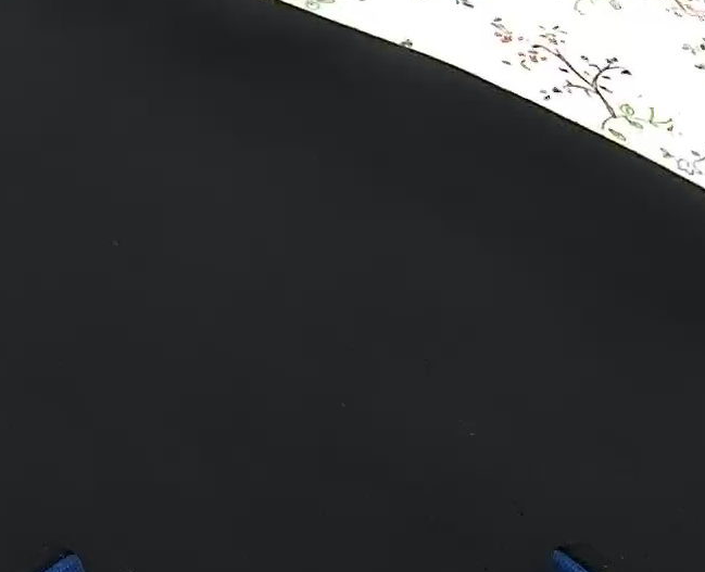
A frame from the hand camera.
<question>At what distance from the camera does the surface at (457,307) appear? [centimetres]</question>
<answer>approx. 18.8 cm</answer>
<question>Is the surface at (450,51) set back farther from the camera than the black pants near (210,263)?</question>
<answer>yes</answer>
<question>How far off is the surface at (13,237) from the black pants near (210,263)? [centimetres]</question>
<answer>approx. 4.9 cm</answer>
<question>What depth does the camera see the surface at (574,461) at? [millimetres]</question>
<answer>approx. 165 mm</answer>
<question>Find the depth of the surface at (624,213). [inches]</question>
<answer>approx. 8.3 in</answer>
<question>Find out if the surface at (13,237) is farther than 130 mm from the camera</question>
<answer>yes</answer>
